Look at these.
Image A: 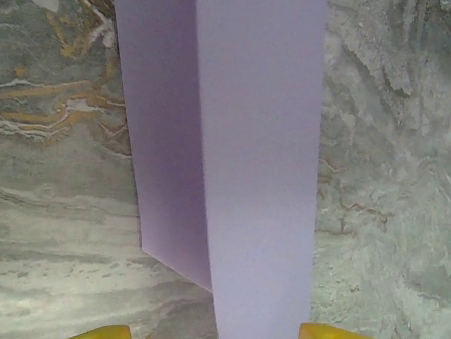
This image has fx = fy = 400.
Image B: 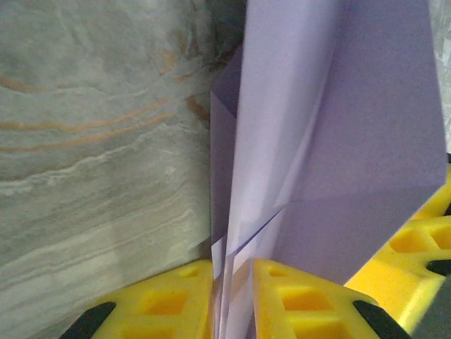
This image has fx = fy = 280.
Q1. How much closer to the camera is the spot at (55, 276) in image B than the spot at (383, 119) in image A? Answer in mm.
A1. 176

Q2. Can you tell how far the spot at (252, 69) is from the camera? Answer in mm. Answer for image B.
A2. 71

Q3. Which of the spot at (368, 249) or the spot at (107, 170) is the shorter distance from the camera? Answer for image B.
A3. spot at (107, 170)

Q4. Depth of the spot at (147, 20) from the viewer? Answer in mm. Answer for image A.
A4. 107

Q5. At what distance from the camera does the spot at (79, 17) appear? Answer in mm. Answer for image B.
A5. 51

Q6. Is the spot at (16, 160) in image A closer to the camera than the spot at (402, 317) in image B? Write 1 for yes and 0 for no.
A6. 0

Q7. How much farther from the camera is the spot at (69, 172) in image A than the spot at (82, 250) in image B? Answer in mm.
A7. 56

